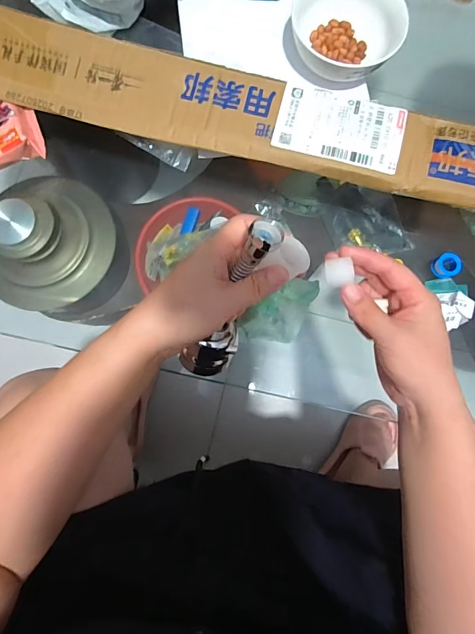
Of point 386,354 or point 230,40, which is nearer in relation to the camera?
point 386,354

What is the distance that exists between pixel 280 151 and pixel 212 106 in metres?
0.085

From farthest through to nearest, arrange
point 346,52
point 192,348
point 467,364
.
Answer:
1. point 467,364
2. point 346,52
3. point 192,348

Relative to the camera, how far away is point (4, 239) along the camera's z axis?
0.409 meters

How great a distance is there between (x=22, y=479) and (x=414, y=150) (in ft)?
1.445

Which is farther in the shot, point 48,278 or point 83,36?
point 48,278

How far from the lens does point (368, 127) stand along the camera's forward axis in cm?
37.0

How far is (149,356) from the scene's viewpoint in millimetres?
266

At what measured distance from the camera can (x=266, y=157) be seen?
1.231ft

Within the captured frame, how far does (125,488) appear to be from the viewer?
0.403 m

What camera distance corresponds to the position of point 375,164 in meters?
0.368

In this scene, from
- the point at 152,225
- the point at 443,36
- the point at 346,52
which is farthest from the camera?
the point at 443,36

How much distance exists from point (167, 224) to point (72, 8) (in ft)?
0.887

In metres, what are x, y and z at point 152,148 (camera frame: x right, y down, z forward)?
(-0.095, -0.191, 0.413)

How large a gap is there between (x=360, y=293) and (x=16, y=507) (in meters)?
0.285

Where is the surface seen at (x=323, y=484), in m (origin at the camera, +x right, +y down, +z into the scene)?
(0.105, 0.201, 0.478)

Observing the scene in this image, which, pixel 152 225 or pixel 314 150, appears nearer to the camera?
pixel 314 150

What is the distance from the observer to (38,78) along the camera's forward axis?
37.8cm

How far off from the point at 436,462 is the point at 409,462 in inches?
0.95

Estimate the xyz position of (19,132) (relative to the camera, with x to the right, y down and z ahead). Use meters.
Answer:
(-0.219, -0.187, 0.367)

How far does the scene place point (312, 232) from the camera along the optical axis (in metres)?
0.608

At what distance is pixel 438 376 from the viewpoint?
0.928 ft

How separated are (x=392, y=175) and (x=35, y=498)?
0.411 metres
